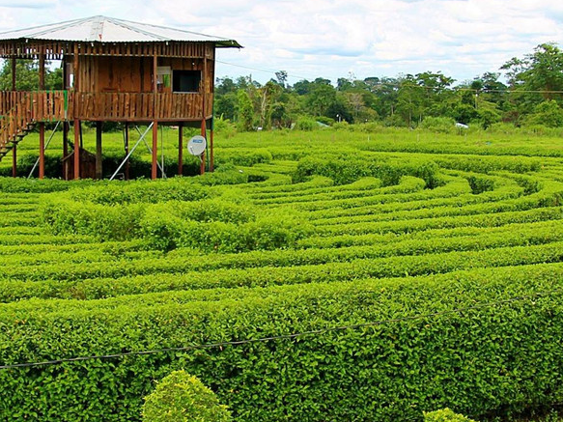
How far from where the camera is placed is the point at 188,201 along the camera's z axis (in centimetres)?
2512

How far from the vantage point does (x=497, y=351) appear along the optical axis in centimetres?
1321

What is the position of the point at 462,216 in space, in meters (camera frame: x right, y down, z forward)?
(4.73, 0.14, 22.12)

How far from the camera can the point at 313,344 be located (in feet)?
40.2

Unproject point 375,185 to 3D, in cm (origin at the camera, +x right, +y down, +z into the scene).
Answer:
(324, -89, 2901)

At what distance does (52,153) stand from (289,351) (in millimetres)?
31201

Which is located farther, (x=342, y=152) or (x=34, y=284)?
(x=342, y=152)

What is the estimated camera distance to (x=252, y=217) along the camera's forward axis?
20828mm

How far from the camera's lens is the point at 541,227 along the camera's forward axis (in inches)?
794

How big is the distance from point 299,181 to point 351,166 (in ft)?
7.37

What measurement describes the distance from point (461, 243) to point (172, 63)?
1934 centimetres

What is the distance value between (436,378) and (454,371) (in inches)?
14.7

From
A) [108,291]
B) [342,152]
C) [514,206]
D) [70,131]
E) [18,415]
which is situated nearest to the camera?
[18,415]

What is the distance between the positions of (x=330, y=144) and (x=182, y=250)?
31.5 metres

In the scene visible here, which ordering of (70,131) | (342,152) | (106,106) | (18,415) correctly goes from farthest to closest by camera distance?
1. (70,131)
2. (342,152)
3. (106,106)
4. (18,415)

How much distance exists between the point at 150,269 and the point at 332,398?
532cm

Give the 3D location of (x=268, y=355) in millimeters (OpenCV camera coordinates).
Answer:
(-191, 2096, 12054)

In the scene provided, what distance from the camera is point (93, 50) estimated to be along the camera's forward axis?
3106 cm

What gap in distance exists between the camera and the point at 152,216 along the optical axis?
19.5 meters

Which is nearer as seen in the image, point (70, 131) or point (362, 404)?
point (362, 404)

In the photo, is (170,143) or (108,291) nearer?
(108,291)

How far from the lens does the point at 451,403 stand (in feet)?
42.5

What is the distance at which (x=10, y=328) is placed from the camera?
11.5 m
